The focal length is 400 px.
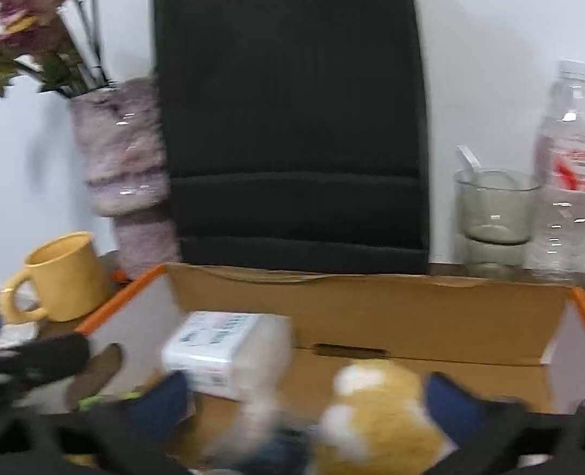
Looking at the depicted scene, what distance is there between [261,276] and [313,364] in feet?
0.26

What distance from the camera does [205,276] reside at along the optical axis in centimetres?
32.2

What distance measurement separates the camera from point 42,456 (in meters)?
0.06

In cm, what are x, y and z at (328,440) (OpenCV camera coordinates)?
(1.4, 8.3, 14.9)

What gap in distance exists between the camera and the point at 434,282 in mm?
255

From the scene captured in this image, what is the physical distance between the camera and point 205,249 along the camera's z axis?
16.06 inches

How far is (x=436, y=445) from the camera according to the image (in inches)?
5.54

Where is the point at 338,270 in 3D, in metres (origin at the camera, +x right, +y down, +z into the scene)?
(0.041, 0.029, 0.356)

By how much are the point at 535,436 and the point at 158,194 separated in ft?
1.40

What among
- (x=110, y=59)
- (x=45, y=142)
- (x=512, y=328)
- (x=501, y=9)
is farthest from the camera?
(x=45, y=142)

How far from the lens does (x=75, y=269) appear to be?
0.41 meters

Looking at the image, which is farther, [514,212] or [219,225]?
[219,225]

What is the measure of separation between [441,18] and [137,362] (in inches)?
16.52

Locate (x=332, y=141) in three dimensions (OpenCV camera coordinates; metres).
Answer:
(0.032, -0.078, 0.316)

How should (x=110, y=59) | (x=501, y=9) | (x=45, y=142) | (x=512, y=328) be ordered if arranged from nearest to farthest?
(x=512, y=328) < (x=501, y=9) < (x=110, y=59) < (x=45, y=142)

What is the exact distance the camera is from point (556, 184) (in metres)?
0.31

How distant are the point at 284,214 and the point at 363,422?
0.24m

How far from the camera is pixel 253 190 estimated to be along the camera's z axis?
365mm

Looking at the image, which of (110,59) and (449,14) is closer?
(449,14)

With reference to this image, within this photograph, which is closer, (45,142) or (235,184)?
(235,184)

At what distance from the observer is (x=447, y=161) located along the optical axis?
0.40 m

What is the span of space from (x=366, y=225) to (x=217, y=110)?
6.63 inches

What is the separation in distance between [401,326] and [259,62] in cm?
24.3
